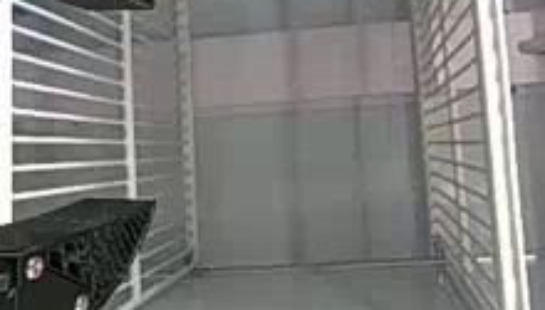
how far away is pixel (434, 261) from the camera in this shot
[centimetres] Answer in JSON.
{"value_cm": 57.5}
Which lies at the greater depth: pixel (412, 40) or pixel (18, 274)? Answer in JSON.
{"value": "pixel (412, 40)"}
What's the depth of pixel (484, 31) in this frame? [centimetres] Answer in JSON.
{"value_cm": 27.2}
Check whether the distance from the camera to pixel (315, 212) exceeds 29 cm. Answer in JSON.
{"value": true}
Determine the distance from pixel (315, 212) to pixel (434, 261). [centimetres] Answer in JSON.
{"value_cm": 15.1}
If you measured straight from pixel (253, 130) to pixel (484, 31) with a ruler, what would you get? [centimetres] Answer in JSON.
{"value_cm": 40.7}
